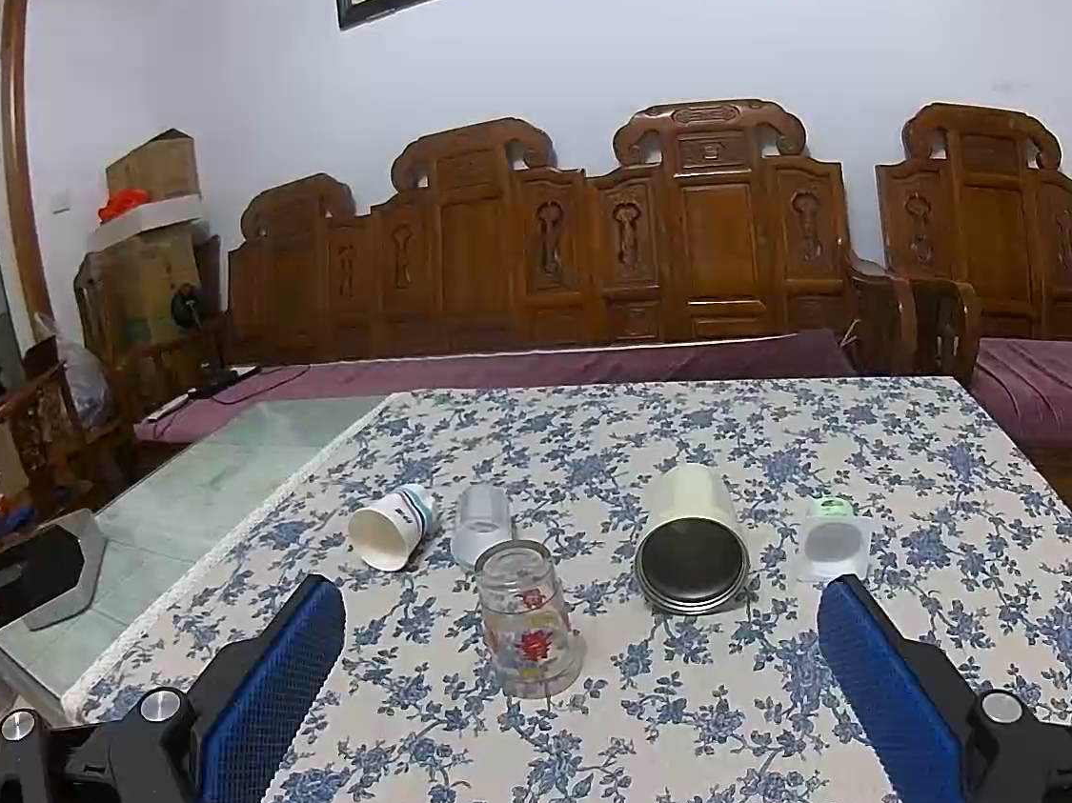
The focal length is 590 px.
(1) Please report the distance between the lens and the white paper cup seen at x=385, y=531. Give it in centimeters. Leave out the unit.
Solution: 54.4
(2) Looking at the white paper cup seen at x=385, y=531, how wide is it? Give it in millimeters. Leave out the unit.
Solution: 61
